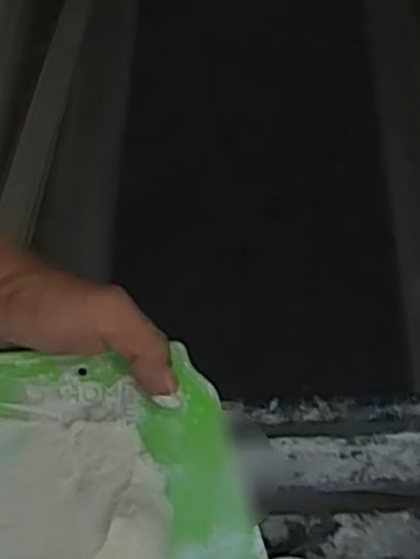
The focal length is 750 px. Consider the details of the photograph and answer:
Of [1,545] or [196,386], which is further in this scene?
[196,386]

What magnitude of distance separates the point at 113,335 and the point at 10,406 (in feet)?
0.20

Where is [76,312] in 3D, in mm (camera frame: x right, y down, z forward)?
(-66, 15, 390)

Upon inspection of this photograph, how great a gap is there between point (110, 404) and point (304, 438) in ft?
2.56

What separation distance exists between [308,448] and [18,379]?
79.4 cm

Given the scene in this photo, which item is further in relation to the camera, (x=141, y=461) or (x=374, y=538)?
(x=374, y=538)

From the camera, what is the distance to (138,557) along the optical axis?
0.37 metres

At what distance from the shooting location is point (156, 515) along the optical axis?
37.2cm

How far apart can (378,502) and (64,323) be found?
82.4 cm

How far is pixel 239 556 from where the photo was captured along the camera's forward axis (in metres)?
0.40

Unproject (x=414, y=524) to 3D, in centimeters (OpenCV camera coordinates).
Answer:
(28.8, 34.0, 108.1)

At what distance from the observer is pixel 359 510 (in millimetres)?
1094

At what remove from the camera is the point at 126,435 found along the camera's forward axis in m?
0.40

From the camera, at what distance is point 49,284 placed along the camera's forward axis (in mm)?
388

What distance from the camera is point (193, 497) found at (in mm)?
399

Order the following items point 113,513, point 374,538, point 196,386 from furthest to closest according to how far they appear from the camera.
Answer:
1. point 374,538
2. point 196,386
3. point 113,513

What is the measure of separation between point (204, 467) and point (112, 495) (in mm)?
52

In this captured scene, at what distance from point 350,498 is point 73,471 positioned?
79.1 cm

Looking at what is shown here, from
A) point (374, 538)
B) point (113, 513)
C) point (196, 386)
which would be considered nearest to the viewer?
point (113, 513)

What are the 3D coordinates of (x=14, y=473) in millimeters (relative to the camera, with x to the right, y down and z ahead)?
(-92, 91, 386)

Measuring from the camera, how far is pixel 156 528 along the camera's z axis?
37.0cm

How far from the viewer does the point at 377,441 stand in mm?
1126
